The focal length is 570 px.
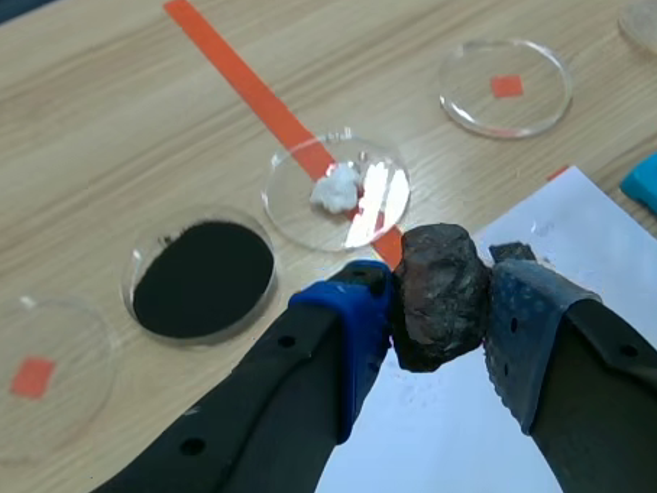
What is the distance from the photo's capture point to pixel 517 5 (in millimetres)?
437

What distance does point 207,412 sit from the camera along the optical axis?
84 millimetres

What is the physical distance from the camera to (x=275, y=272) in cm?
33.1

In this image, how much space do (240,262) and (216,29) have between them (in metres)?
0.215

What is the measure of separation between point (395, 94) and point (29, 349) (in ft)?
0.903

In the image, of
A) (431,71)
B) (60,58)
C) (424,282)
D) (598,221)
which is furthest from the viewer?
(60,58)

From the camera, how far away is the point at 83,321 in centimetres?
32.5

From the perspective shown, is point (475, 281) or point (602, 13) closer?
point (475, 281)

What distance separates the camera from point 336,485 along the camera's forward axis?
263 millimetres

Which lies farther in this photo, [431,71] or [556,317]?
[431,71]

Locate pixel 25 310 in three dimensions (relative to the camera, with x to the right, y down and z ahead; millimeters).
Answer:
(-171, 37, 333)

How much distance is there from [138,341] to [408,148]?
0.201 meters

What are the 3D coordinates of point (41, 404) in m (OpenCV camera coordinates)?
(-0.148, 0.082, 0.302)

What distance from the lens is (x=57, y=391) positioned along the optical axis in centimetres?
30.5

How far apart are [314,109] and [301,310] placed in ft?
0.984

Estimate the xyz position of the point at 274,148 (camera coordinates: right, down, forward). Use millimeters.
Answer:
(-35, -64, 381)

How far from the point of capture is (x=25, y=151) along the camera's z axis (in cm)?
40.1

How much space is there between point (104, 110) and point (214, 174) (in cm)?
10.4

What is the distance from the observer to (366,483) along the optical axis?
0.262 m

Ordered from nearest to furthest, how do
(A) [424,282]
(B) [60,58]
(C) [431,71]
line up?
(A) [424,282] < (C) [431,71] < (B) [60,58]

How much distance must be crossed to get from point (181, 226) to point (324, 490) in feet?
0.585

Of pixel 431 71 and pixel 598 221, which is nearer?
pixel 598 221

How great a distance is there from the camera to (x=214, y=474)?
0.072 meters
